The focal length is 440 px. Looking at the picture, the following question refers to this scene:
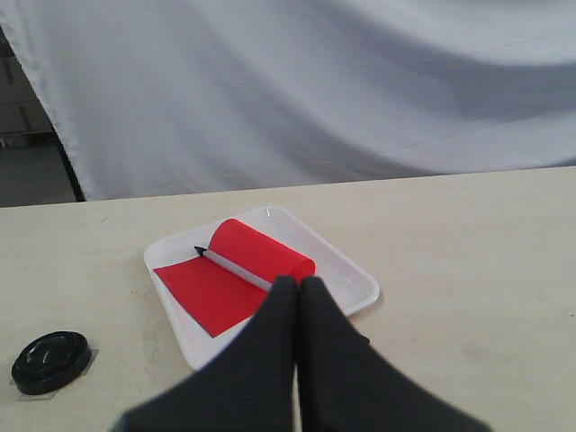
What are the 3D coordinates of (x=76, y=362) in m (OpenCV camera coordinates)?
(-0.189, 0.148, 0.404)

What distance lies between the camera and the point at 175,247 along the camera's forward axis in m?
0.592

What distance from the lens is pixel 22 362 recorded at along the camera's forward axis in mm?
401

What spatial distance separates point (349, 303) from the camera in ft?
1.449

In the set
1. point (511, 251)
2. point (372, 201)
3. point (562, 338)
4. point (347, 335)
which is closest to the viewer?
point (347, 335)

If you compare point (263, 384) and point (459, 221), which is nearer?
point (263, 384)

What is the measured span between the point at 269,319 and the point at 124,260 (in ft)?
1.761

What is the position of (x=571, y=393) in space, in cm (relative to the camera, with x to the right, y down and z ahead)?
(21.1, 14.5, 33.0)

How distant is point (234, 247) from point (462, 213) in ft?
0.990

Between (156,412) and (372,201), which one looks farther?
(372,201)

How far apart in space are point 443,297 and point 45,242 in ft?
1.819

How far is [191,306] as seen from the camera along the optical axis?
47.2cm

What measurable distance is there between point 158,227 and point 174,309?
0.212 meters

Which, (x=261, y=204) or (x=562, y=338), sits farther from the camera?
(x=261, y=204)

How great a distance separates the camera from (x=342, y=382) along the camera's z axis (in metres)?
0.070

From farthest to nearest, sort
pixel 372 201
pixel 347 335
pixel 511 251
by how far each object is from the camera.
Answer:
1. pixel 372 201
2. pixel 511 251
3. pixel 347 335

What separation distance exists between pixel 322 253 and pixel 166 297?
7.25 inches

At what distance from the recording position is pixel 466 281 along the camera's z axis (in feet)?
1.518

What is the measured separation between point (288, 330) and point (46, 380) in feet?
1.264

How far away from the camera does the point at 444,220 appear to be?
57.6 centimetres

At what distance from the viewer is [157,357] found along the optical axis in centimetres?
41.6

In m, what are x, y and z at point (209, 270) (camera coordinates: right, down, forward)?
(-0.093, 0.086, 0.529)

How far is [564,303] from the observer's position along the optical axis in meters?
0.416
